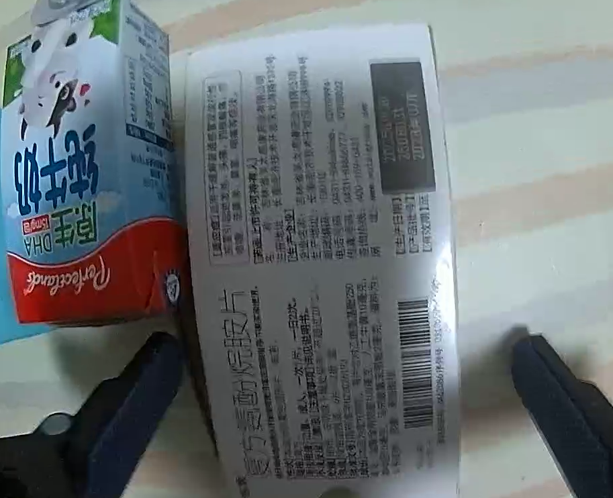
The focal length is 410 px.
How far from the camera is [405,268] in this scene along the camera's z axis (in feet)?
0.36

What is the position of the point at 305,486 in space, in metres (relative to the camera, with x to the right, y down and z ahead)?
(-0.002, 0.076, 0.117)

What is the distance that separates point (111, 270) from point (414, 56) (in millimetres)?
100

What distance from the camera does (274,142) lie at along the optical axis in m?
0.12

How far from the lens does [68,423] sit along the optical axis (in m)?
0.07

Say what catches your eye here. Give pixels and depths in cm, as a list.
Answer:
- flat white medicine box (322, 247): 11.4 cm
- striped table (584, 166): 10.3 cm
- milk carton (88, 166): 9.0 cm

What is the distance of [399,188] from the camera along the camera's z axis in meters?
0.11

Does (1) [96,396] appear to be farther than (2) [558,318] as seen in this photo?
No

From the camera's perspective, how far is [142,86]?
102 mm

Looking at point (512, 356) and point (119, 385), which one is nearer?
point (119, 385)

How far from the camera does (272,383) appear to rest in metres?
0.12

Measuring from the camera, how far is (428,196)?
10.9cm

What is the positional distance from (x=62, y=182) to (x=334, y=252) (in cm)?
7.6

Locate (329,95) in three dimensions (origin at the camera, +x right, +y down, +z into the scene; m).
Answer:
(0.006, -0.044, 0.112)

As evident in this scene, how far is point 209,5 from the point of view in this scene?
0.383 ft

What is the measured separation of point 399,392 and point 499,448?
1.60 inches

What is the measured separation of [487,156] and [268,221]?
0.212ft

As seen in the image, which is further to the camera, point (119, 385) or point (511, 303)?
point (511, 303)
